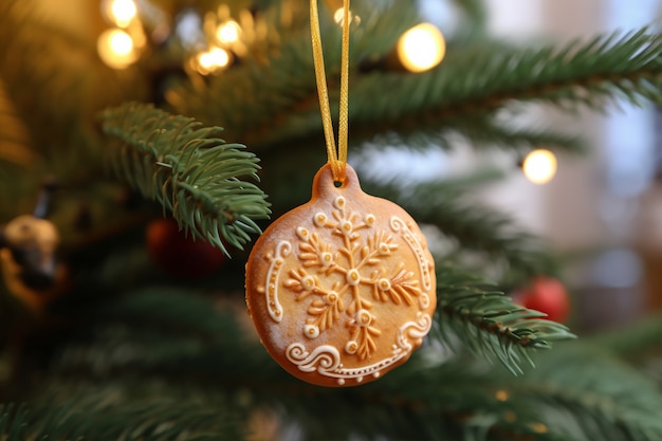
Any idea how wide the round gingerbread cookie near (342, 285) is (meters)? Round it. Answer in JSON.
Answer: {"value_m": 0.07}
Please give distance of the pine branch near (472, 225) from the round gingerbread cookie near (342, 285). In meters, please. Round it. Answer in JSON.
Answer: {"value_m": 0.16}
Along the viewing direction, how far away is the round gingerbread cookie near (342, 285) (meters)? Round it. Answer in JSON.
Answer: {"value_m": 0.37}
How far back from the lens is the pine branch near (472, 225) (meters)? Round it. Answer in JSON.
Answer: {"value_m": 0.51}
